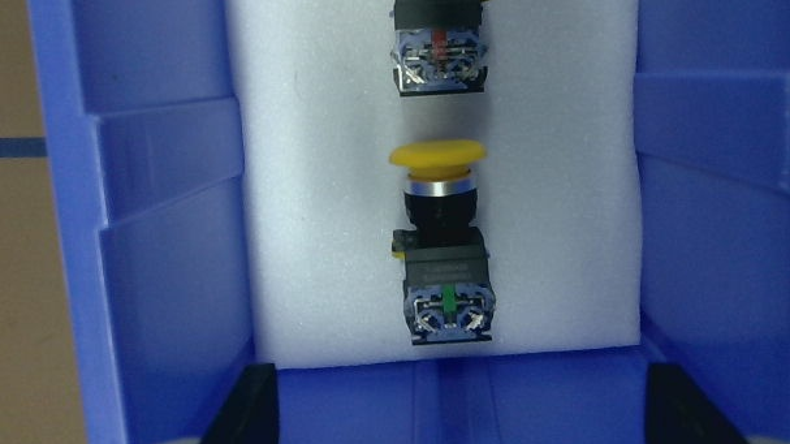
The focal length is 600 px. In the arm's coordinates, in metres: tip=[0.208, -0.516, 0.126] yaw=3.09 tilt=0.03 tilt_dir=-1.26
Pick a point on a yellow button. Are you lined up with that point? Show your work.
Yellow button: pixel (439, 236)
Going straight down, the gripper lands at: (455, 291)
Offset right in the image: about -0.006 m
Offset up in the image: about 0.021 m
Image right, in the arm's axes = (cos(yaw), sin(yaw)) = (cos(3.09), sin(3.09)) = (-0.999, 0.052)
Image up, in the arm's axes = (-sin(yaw), cos(yaw)) = (-0.052, -0.999)
Move = offset right * image right + offset up * image up = -0.006 * (-0.999, 0.052) + 0.021 * (-0.052, -0.999) = (0.005, -0.021) m
Target = tip + move = (0.208, -0.516) + (0.005, -0.021) = (0.213, -0.537) m
Length of the move = sqrt(0.005^2 + (-0.021)^2) = 0.022 m
Lined up (within 0.02 m)? 0.022 >= 0.02, so no
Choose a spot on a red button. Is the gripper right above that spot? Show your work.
Red button: pixel (435, 1)
Going straight down, the gripper lands at: (455, 291)
Offset right in the image: about -0.007 m
Offset up in the image: about 0.110 m
Image right, in the arm's axes = (cos(yaw), sin(yaw)) = (cos(3.09), sin(3.09)) = (-0.999, 0.052)
Image up, in the arm's axes = (-sin(yaw), cos(yaw)) = (-0.052, -0.999)
Move = offset right * image right + offset up * image up = -0.007 * (-0.999, 0.052) + 0.110 * (-0.052, -0.999) = (0.001, -0.110) m
Target = tip + move = (0.208, -0.516) + (0.001, -0.110) = (0.209, -0.626) m
Length of the move = sqrt(0.001^2 + (-0.110)^2) = 0.110 m
Lined up (within 0.02 m)? 0.110 >= 0.02, so no
